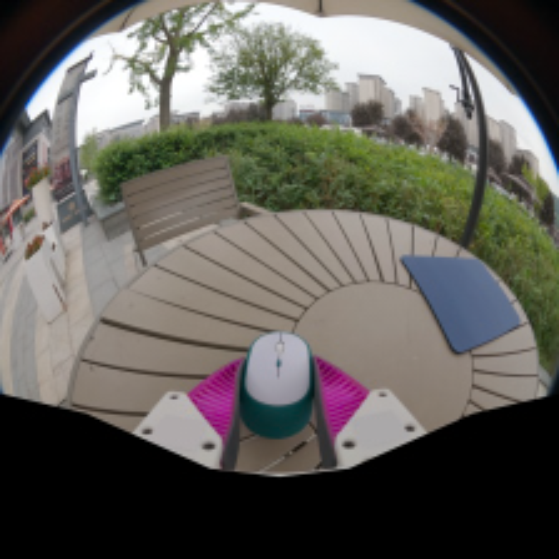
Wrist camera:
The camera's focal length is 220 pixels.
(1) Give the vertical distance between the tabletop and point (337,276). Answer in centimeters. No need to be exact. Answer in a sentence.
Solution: It's 0 cm up.
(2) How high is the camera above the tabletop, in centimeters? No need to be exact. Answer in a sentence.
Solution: The camera is at 19 cm.
